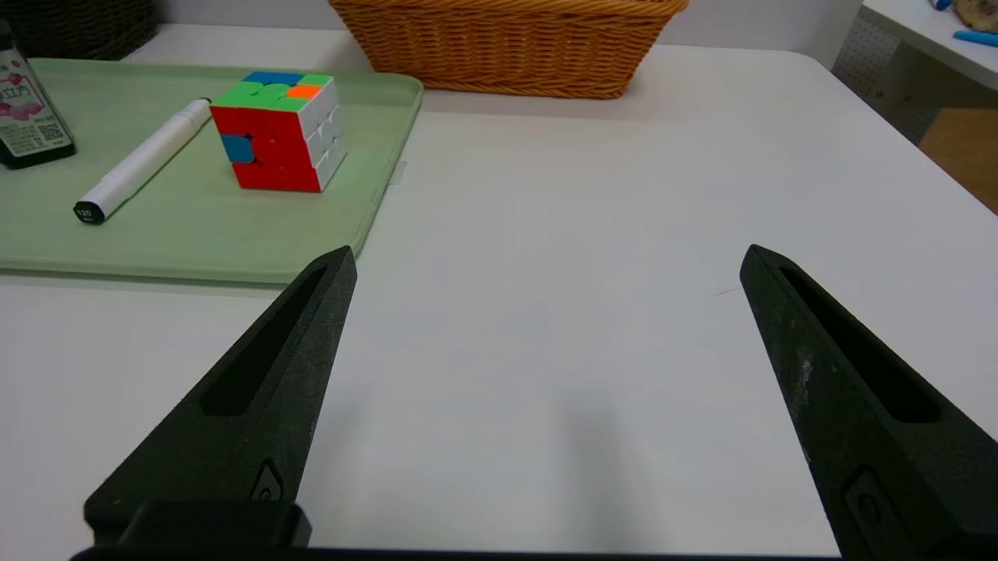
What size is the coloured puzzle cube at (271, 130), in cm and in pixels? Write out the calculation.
Physical size ≈ 7.6 cm
Endpoints: (216, 127), (343, 134)
Size in the image = √((343 − 216)² + (134 − 127)²) = 127 px
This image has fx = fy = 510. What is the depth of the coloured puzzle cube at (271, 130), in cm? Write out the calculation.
Distance from the camera = focal length × physical size / size in the image = 510 × 7.6 / 127 = 30.5 cm
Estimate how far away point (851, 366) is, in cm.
8.0
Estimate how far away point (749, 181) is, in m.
0.35
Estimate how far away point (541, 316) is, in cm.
25.2
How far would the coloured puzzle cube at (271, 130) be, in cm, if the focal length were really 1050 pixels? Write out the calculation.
Distance from the camera = focal length × physical size / size in the image = 1050 × 7.6 / 127 = 62.8 cm
